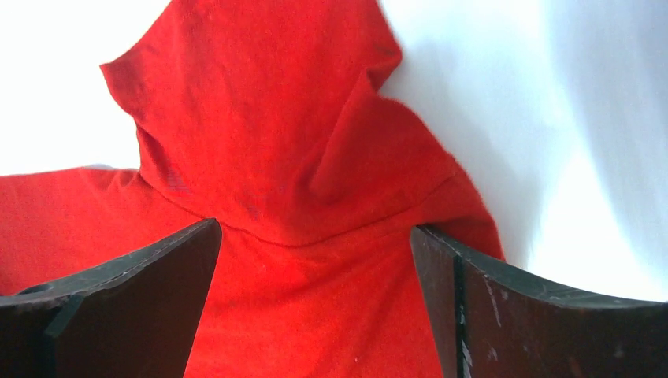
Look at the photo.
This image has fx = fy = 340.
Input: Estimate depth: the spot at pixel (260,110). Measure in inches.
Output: Roughly 7.1 inches
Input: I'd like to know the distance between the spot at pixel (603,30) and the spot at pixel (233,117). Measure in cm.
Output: Roughly 16.3 centimeters
